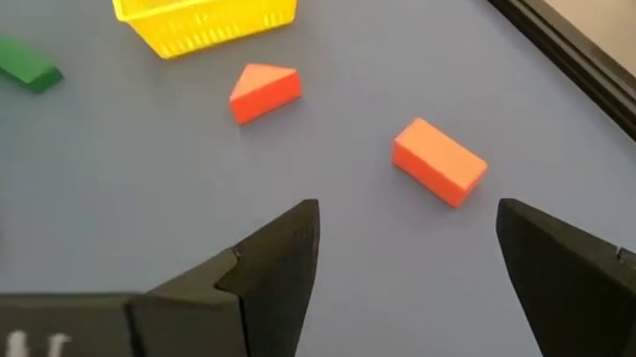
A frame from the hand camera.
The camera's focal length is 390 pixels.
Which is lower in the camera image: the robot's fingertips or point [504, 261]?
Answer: In the camera image, point [504, 261] appears lower than the robot's fingertips.
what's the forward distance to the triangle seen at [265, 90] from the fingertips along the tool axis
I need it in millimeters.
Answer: Around 199 millimeters to go.
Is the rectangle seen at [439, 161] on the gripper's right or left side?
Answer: Looks like right.
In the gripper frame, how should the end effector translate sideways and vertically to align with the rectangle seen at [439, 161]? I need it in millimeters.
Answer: It's 36 millimeters to the right and 46 millimeters down in the gripper's frame.
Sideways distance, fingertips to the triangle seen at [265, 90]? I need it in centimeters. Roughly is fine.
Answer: 9 centimeters to the left.
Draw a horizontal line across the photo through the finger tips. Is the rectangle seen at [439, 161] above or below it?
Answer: The rectangle seen at [439, 161] appears above the finger tips in the photo.
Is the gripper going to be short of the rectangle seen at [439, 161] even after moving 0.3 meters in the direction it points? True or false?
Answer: False
